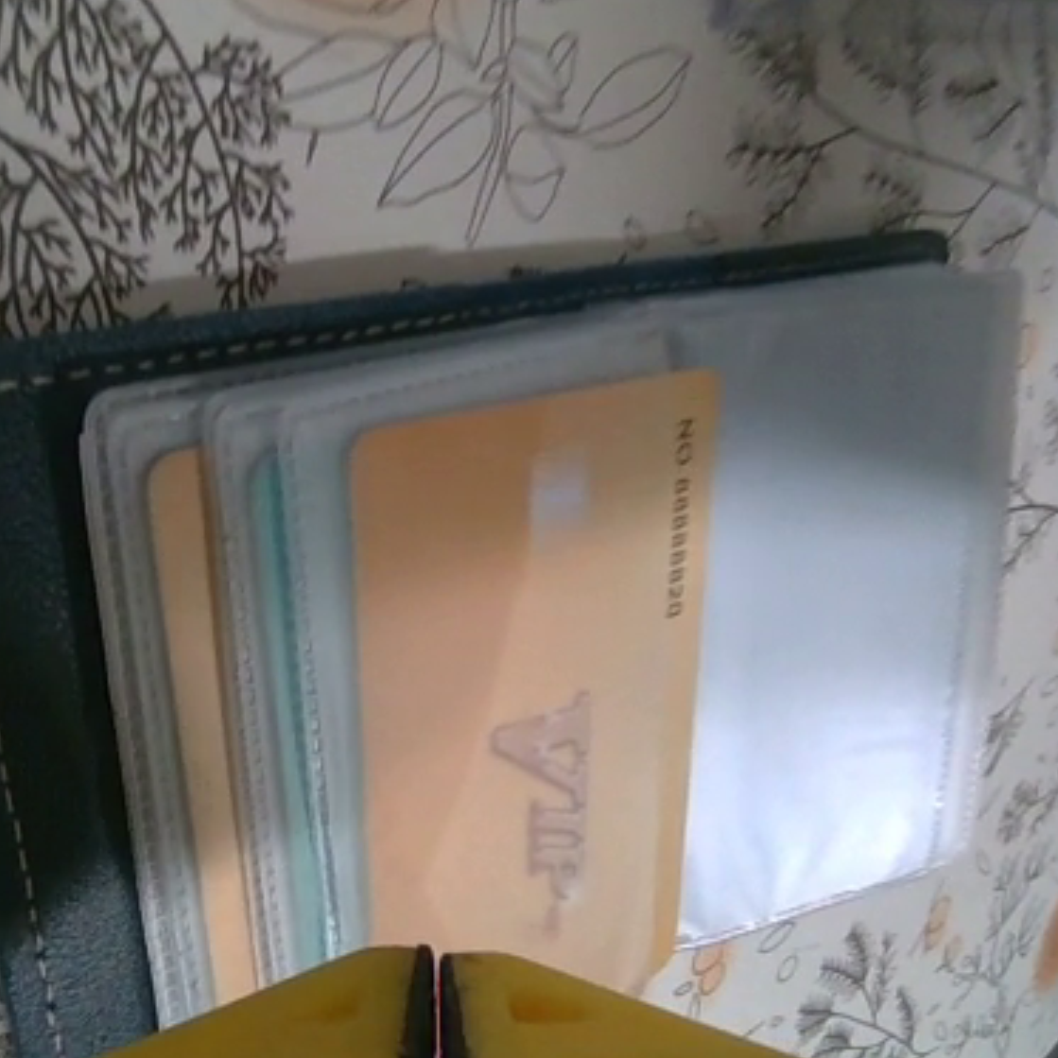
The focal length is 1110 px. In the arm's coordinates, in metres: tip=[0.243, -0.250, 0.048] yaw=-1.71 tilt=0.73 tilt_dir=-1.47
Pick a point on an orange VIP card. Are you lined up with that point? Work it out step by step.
Orange VIP card: pixel (537, 650)
Going straight down, the gripper lands at: (288, 892)
Offset right in the image ≈ 0.032 m
Offset up in the image ≈ 0.019 m
Image right, in the arm's axes = (cos(yaw), sin(yaw)) = (cos(-1.71), sin(-1.71)) = (-0.139, -0.990)
Image up, in the arm's axes = (-sin(yaw), cos(yaw)) = (0.990, -0.139)
Move = offset right · image right + offset up · image up = 0.032 · (-0.139, -0.990) + 0.019 · (0.990, -0.139) = (0.014, -0.034) m
Target = tip + move = (0.243, -0.250) + (0.014, -0.034) = (0.257, -0.284) m
Length of the move = √(0.014² + (-0.034)²) = 0.037 m
Lined up (within 0.02 m)? 0.037 ≥ 0.02, so no
